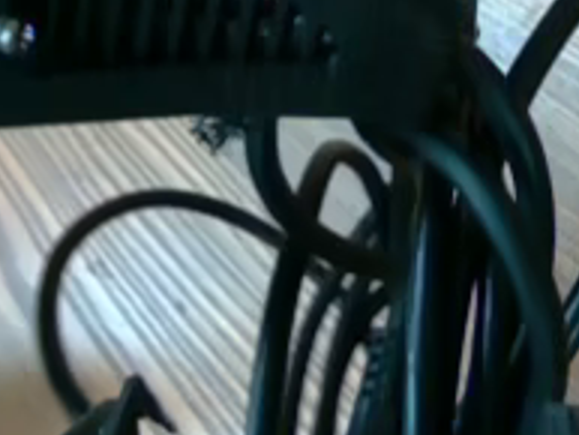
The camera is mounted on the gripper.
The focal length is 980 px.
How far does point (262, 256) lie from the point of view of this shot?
Point (262, 256) appears at a camera distance of 43.4 centimetres.

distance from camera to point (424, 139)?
The z-distance from the camera to point (424, 139) is 13.8 centimetres.

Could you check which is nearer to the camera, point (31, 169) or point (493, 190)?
Comparing point (31, 169) with point (493, 190), the nearer to the camera is point (493, 190).

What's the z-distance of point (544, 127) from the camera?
The distance between the lens and point (544, 127) is 36.2 centimetres.

